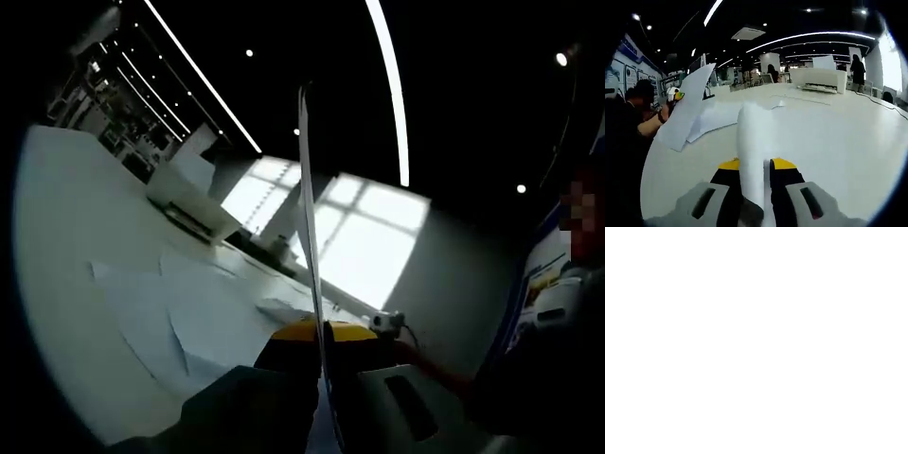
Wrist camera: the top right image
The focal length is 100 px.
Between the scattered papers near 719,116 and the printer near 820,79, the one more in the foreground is the scattered papers.
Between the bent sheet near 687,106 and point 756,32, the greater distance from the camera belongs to point 756,32.
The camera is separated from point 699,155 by 141 millimetres.
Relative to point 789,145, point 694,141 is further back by 33 millimetres.
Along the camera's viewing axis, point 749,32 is 2461 millimetres out.
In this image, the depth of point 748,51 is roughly 4692 millimetres.
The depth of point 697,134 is 211 millimetres.
